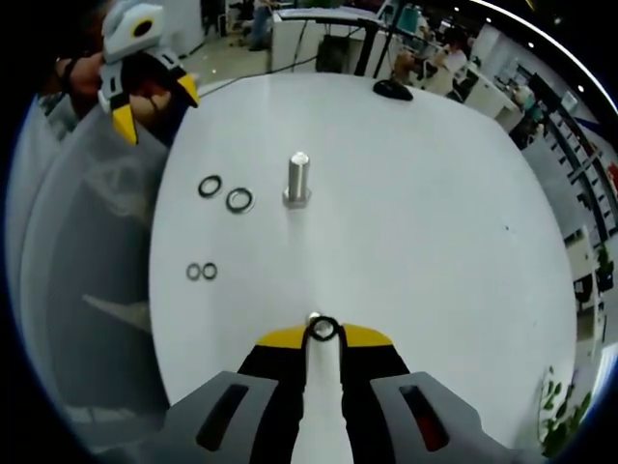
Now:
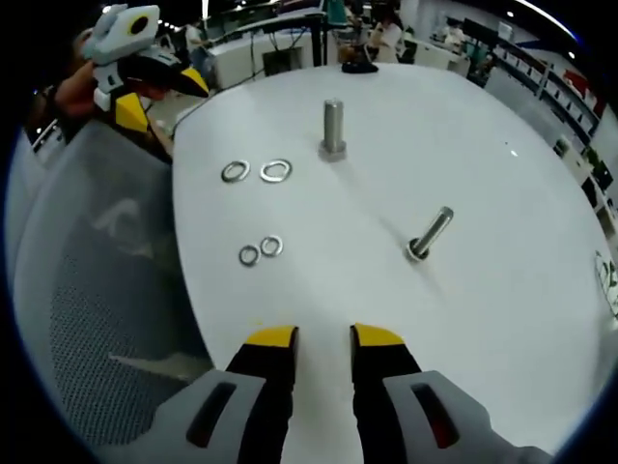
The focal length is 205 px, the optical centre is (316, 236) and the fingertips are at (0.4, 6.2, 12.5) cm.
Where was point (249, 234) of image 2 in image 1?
[198, 254]
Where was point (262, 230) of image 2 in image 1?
[208, 255]
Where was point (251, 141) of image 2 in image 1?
[237, 156]
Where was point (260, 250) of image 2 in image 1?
[202, 271]
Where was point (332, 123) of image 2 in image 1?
[296, 177]
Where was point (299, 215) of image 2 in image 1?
[239, 253]
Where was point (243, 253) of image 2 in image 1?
[191, 269]
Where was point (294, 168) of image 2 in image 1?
[256, 204]
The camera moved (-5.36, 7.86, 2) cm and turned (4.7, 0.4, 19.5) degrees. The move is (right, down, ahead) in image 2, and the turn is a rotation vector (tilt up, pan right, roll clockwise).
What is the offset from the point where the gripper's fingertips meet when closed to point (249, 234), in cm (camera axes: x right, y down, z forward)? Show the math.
Same point in image 1: (198, 254)
Lens distortion: too large to triangulate
Estimated depth ≈ 17.3 cm
Right of the camera = (x − centre x) × depth ÷ focal length = (249 − 316) × 17.3 ÷ 205 = -5.7 cm
Down from the camera = (y − centre y) × depth ÷ focal length = (234 − 236) × 17.3 ÷ 205 = -0.2 cm
Offset = (right, down, depth) − fingertips = (-5.7, -0.2, 17.3) − (0.4, 6.2, 12.5) = (-6.1, -6.4, 4.8) cm
Between the fingers? no
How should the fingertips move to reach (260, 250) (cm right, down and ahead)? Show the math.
Same point in image 1: (202, 271)
Lens distortion: too large to triangulate
Estimated depth ≈ 16.5 cm
Right of the camera = (x − centre x) × depth ÷ focal length = (260 − 316) × 16.5 ÷ 205 = -4.5 cm
Down from the camera = (y − centre y) × depth ÷ focal length = (250 − 236) × 16.5 ÷ 205 = 1.1 cm
Offset = (right, down, depth) − fingertips = (-4.5, 1.1, 16.5) − (0.4, 6.2, 12.5) = (-4.9, -5.1, 4.0) cm
Between the fingers? no
